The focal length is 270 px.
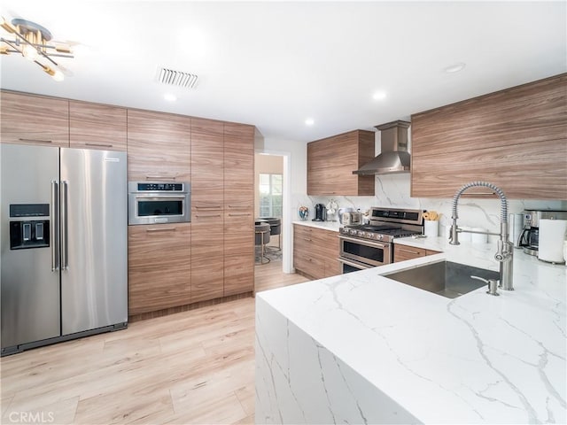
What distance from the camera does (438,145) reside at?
9.20 feet

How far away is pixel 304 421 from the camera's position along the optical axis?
0.93 m

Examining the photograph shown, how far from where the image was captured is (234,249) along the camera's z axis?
11.4ft

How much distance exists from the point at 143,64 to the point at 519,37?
2372 mm

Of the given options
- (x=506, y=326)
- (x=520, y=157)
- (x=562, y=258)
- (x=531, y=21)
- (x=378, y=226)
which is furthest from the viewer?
(x=378, y=226)

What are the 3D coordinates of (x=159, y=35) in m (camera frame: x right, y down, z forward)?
(-0.72, -1.03, 1.58)

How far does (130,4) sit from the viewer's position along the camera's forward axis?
1327 mm

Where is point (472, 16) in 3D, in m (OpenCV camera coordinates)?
(0.97, -1.00, 1.38)

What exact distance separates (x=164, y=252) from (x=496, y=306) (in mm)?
2927

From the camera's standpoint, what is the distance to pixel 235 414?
1.70 metres

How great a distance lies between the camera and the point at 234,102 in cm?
266

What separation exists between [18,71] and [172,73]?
1150 mm

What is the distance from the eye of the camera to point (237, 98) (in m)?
2.56

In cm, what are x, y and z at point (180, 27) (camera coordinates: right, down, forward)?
(-58, -103, 150)

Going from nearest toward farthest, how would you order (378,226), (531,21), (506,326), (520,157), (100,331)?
(506,326) < (531,21) < (520,157) < (100,331) < (378,226)

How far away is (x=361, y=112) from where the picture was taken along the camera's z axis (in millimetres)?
2979

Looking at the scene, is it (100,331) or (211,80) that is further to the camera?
(100,331)

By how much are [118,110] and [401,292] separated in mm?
3062

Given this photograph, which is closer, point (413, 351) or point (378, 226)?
point (413, 351)

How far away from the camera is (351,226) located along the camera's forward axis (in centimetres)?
364

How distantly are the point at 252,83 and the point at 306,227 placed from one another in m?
2.61

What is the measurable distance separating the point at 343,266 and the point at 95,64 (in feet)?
10.7

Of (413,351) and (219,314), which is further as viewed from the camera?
(219,314)
